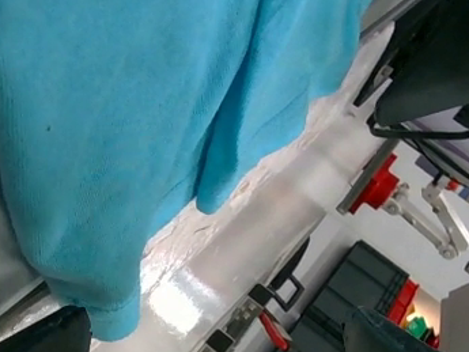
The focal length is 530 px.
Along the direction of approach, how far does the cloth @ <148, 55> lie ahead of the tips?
approximately 0.9 inches
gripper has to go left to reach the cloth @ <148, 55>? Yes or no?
yes
